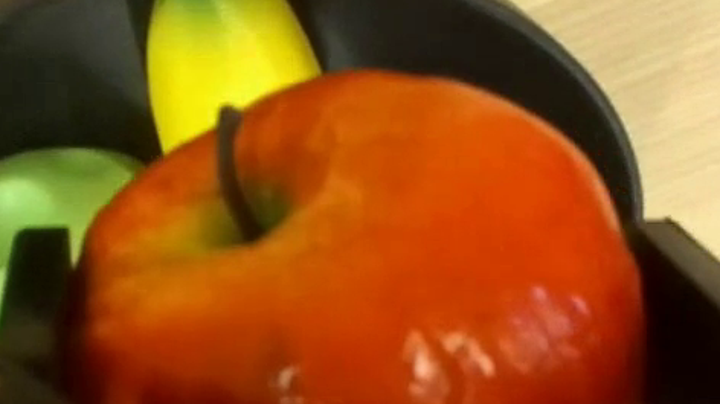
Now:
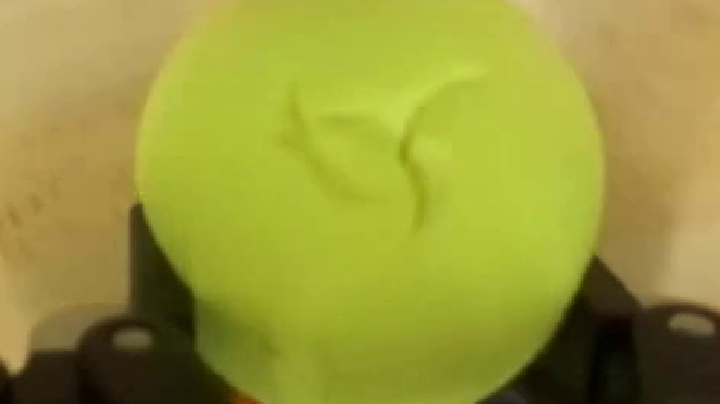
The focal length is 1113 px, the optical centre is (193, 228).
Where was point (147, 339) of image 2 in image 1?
on the gripper
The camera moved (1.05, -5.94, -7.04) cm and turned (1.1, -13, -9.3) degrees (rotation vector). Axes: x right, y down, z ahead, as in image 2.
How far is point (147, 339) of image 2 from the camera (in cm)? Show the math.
Same point in image 1: it moves with the camera, so can't triangulate
Depth by eye: about 13.0 cm
